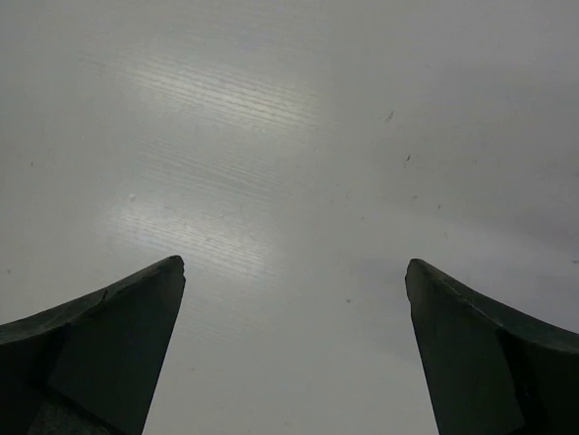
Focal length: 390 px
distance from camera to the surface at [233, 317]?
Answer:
34.8 centimeters, roughly.
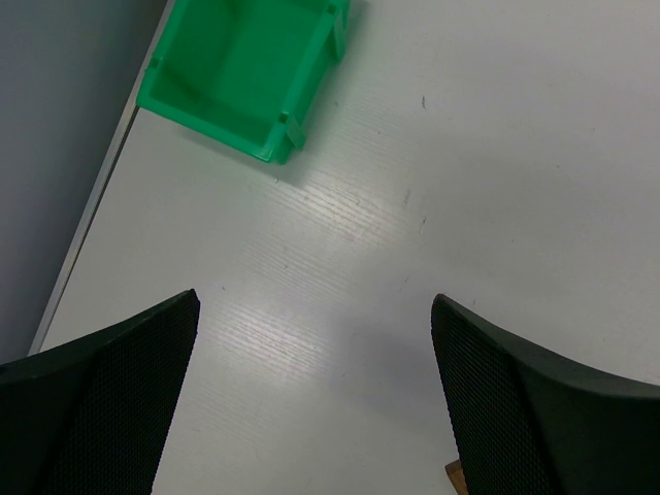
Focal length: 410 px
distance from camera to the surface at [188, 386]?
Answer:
39.5 centimeters, roughly.
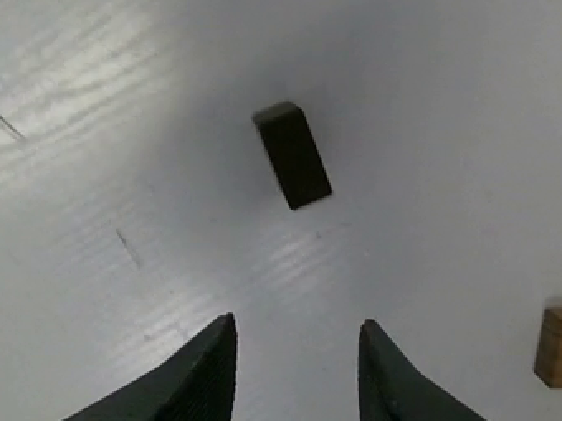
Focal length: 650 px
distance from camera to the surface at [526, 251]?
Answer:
25.0 centimeters, roughly.
